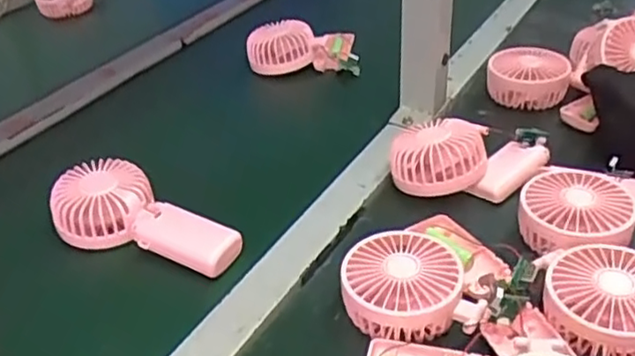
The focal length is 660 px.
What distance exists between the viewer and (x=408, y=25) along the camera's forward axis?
2.164 feet

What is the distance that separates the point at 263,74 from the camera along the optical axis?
81.2cm

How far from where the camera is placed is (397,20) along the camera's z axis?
2.256 ft

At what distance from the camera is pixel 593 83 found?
2.130 ft

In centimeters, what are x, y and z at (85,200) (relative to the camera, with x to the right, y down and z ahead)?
(-19.8, 1.9, 56.4)

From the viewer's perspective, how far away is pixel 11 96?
1.038 m

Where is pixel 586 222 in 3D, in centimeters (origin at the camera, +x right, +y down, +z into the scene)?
(21.2, 3.5, 52.0)

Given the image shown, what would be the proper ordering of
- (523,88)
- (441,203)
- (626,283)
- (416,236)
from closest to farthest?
(626,283) → (416,236) → (441,203) → (523,88)

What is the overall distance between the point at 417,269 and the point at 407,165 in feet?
0.475

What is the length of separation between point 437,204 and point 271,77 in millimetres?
326

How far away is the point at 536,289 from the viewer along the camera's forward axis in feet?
1.589

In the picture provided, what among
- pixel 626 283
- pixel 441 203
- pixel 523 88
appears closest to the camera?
pixel 626 283

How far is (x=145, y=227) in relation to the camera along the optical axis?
1.831 feet

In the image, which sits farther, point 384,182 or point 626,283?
point 384,182

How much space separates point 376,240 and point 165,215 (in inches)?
7.33

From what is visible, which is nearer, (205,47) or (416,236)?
(416,236)

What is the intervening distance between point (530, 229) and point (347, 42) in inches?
16.50

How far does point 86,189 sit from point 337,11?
50.8cm

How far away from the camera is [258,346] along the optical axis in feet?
1.594

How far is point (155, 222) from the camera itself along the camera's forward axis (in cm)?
56.1

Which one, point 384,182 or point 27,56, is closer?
point 384,182

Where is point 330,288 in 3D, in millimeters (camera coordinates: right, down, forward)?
(10, 88, 522)
